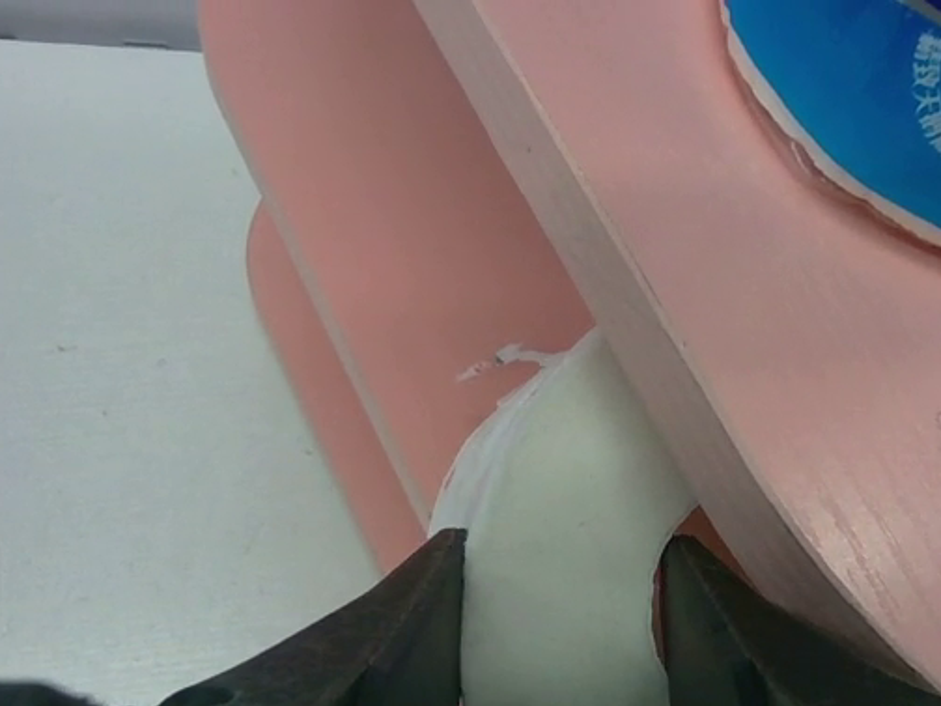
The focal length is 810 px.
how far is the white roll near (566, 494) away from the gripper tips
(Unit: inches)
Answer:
Distance is 0.9in.
